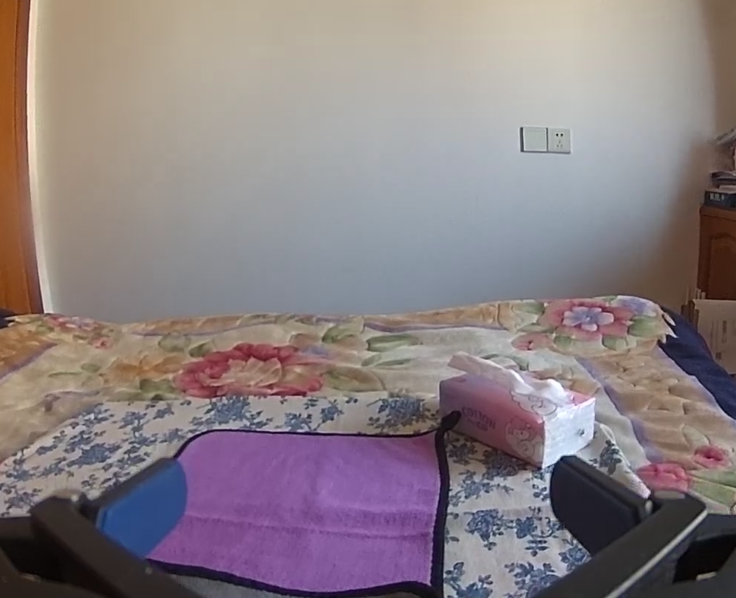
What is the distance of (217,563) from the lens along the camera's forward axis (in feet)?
1.227

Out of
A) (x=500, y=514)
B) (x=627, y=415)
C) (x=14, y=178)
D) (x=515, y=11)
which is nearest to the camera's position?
(x=500, y=514)

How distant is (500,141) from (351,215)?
0.557 meters

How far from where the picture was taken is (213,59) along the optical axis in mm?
1762

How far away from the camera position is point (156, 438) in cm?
61.0

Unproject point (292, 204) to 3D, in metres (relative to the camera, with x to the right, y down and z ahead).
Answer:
(-0.257, -0.324, 1.854)

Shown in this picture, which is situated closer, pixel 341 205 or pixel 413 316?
pixel 413 316

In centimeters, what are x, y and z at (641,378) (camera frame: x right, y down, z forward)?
(41.4, 11.6, 75.8)

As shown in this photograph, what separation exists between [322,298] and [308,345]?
91.1 centimetres

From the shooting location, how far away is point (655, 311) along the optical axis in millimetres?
1010

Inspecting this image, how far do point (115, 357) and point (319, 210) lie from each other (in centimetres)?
102.4

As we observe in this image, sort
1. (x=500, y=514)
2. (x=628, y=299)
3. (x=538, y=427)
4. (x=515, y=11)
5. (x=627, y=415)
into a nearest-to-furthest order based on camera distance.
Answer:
(x=500, y=514)
(x=538, y=427)
(x=627, y=415)
(x=628, y=299)
(x=515, y=11)

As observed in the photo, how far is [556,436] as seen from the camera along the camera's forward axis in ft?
1.662

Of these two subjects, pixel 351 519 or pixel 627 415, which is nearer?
pixel 351 519

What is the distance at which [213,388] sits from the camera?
82.6cm

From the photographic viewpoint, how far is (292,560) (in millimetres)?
379

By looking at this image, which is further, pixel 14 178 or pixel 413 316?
pixel 14 178

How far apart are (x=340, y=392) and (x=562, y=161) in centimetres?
129.6

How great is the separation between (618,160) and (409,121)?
72.5cm

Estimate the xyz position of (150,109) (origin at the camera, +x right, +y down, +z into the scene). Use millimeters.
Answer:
(-786, -700, 1819)

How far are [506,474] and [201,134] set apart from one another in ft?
5.521

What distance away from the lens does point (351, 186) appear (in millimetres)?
1824

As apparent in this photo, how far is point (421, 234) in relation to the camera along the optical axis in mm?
1834
